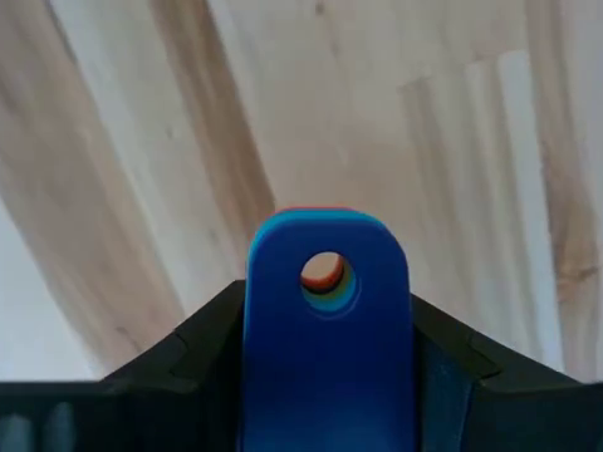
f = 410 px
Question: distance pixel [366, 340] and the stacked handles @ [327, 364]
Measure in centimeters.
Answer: Roughly 0.9 cm

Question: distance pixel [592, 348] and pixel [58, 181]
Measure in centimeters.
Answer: Roughly 20.6 cm

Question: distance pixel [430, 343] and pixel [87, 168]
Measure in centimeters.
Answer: Roughly 11.7 cm

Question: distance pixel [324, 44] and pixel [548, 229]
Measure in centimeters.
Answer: Roughly 9.9 cm

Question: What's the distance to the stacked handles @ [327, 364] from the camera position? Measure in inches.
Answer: Roughly 3.2 in

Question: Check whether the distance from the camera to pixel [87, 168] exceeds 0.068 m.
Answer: Yes

